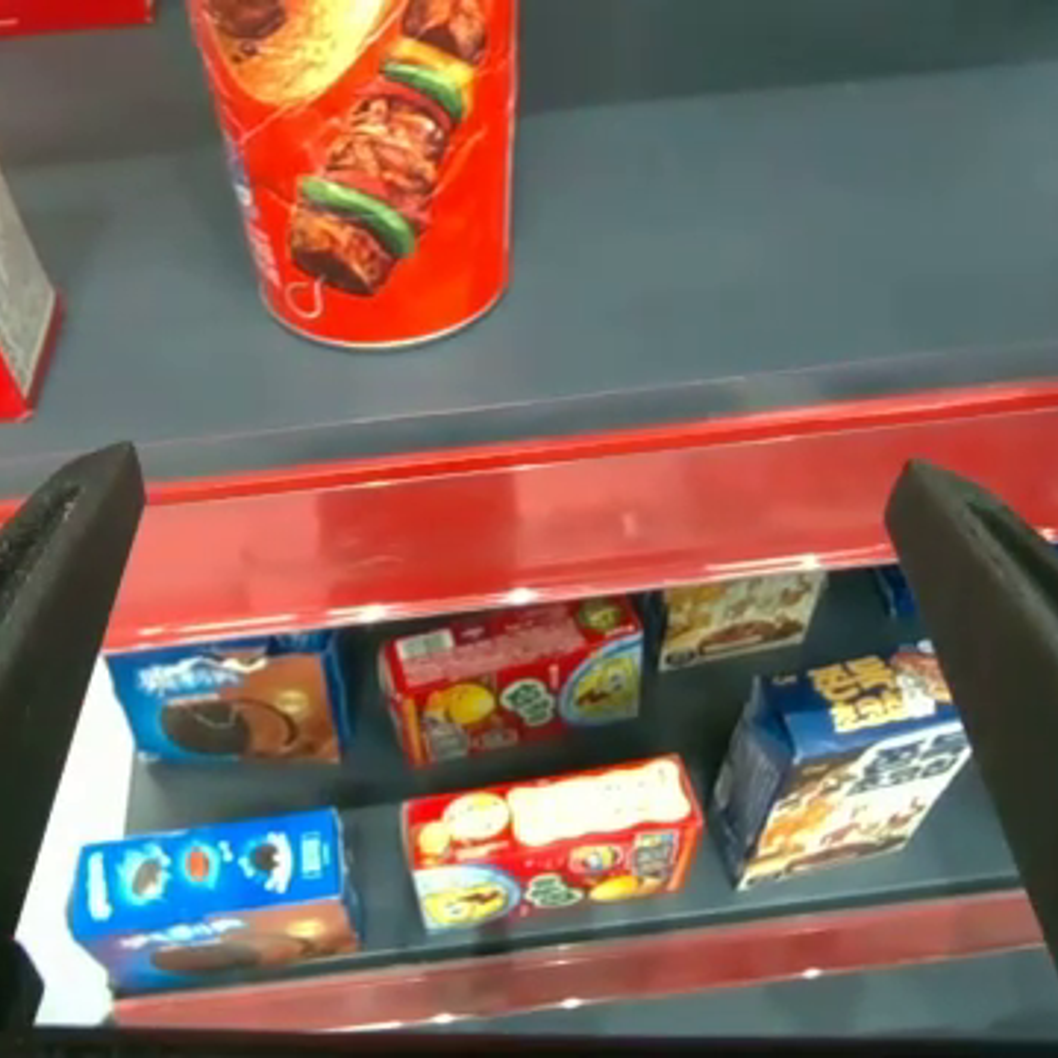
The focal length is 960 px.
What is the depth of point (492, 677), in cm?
52.8
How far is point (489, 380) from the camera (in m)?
0.221
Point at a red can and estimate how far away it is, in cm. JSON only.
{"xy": [362, 83], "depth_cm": 18.2}
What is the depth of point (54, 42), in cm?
34.6
